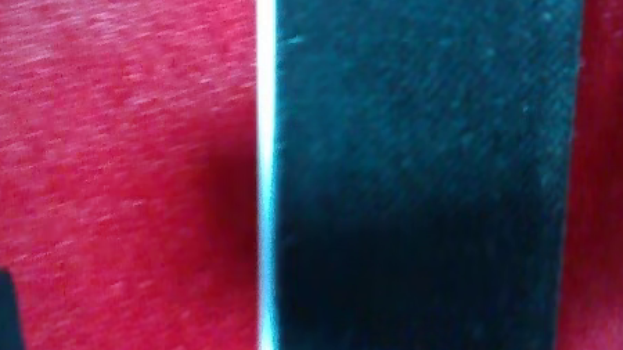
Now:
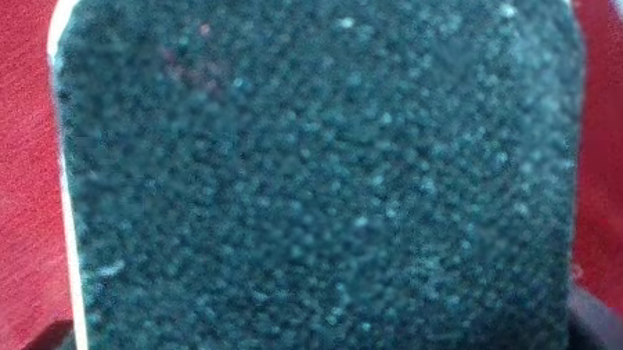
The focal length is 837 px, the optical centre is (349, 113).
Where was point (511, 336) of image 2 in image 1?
moved
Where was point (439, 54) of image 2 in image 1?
moved
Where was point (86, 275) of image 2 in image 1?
moved
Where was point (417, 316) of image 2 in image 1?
moved
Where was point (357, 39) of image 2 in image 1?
moved
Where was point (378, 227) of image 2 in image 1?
moved
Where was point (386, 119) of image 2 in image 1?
moved
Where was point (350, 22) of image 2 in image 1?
moved
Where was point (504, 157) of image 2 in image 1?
moved
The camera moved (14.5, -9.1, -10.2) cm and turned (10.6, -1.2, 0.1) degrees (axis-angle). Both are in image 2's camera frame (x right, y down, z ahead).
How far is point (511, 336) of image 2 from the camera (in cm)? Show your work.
Match in image 1: it moved, so can't triangulate
Estimated depth ≈ 9.2 cm
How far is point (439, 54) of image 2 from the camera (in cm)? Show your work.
Match in image 1: it moved, so can't triangulate
Estimated depth ≈ 8.4 cm
